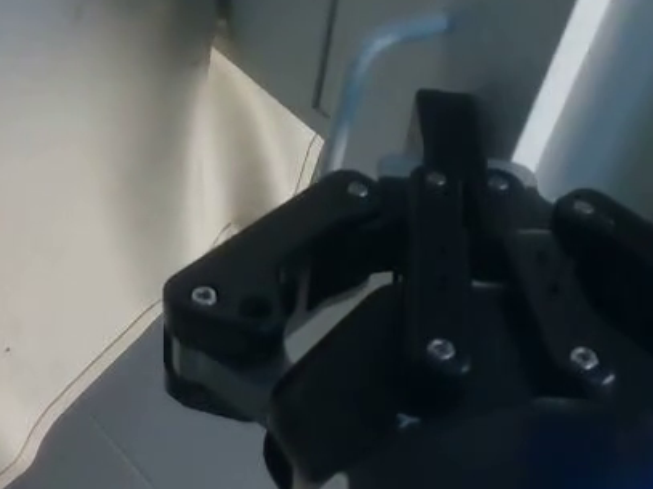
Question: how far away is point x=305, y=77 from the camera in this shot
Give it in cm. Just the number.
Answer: 55.2

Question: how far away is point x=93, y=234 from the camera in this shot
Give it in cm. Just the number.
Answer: 63.3

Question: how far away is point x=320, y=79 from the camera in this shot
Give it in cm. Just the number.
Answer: 54.3

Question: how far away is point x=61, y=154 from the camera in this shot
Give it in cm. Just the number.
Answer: 56.9

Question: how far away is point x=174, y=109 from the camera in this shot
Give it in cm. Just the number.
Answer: 60.4

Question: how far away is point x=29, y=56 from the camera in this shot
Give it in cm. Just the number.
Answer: 51.0

